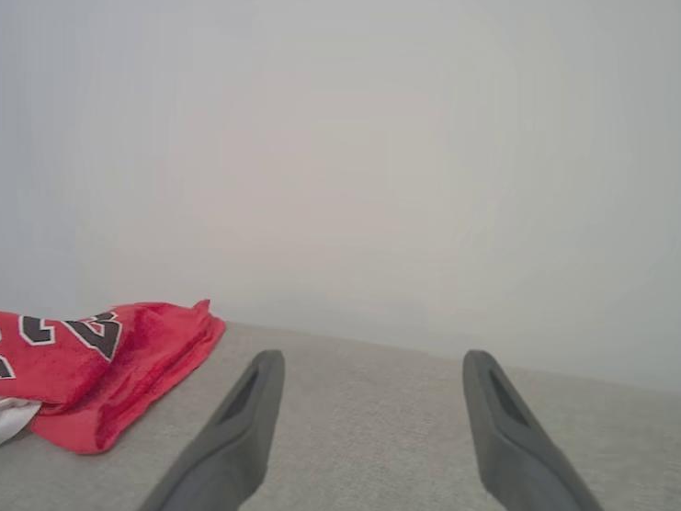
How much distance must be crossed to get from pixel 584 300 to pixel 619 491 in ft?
0.983

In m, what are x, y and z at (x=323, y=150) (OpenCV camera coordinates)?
(-0.020, -0.128, 0.585)

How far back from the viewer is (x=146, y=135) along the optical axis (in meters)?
0.710

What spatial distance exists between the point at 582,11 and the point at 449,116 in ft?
0.482

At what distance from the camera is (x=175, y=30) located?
0.634 meters

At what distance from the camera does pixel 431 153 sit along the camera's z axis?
0.523 m

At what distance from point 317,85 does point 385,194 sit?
147mm

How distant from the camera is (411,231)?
561mm

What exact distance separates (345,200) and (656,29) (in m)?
0.354

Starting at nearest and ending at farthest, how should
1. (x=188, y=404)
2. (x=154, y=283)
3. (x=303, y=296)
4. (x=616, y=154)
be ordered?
(x=188, y=404) < (x=616, y=154) < (x=303, y=296) < (x=154, y=283)

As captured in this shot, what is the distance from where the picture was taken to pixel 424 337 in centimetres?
59.7

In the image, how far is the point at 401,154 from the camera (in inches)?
21.30

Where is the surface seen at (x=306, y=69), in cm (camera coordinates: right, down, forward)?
(-3.8, -21.5, 56.6)

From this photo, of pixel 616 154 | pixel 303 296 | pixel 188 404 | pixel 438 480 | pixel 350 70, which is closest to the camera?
pixel 438 480

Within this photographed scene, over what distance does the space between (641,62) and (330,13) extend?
0.318 meters

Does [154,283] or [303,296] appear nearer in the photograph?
[303,296]

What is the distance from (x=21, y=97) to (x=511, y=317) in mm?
853

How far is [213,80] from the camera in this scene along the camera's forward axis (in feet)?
2.063

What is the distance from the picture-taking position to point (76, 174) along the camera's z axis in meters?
0.811

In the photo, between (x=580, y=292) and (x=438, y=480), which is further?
(x=580, y=292)

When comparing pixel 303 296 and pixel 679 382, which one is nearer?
pixel 679 382

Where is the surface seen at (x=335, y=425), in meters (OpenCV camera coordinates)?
(-0.003, 0.119, 0.307)

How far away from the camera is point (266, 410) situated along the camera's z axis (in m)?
0.089
